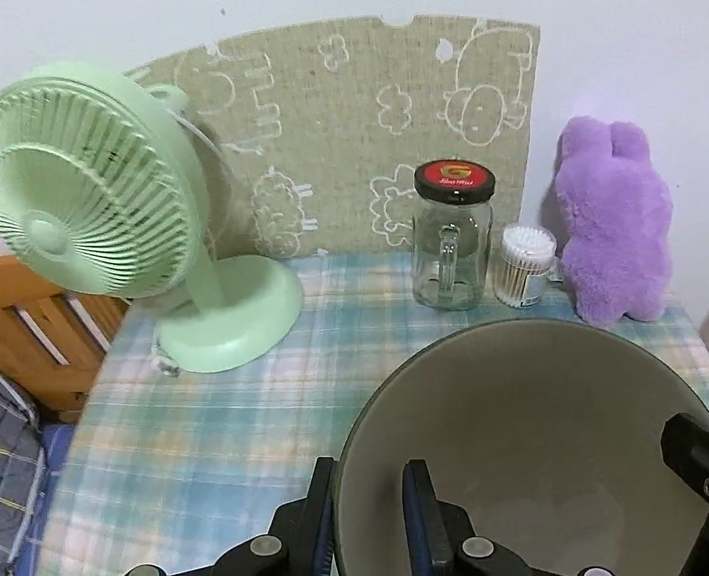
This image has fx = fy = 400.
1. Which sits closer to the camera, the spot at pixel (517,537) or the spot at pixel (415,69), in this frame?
the spot at pixel (517,537)
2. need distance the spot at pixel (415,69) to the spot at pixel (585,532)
about 15.6 inches
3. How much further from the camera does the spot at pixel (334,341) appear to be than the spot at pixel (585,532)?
about 11.0 inches
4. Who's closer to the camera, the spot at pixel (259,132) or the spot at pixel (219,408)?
the spot at pixel (219,408)
